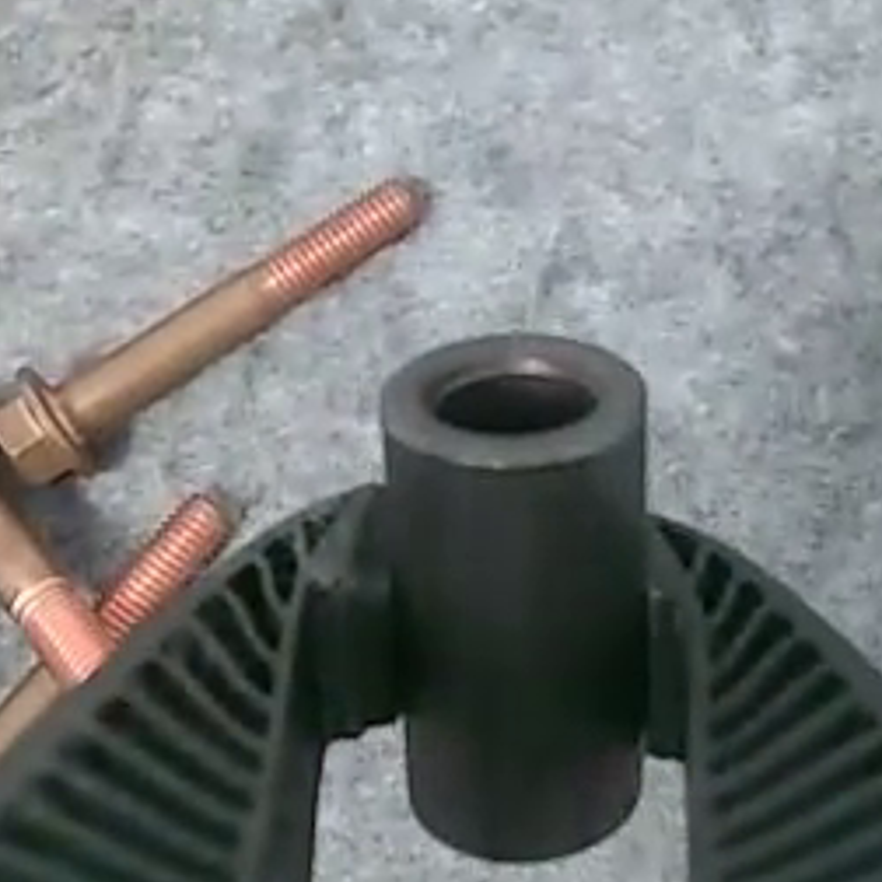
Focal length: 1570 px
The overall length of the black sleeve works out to 4.2 centimetres.
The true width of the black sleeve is 1.9 centimetres.
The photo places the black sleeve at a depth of 12.0 centimetres.
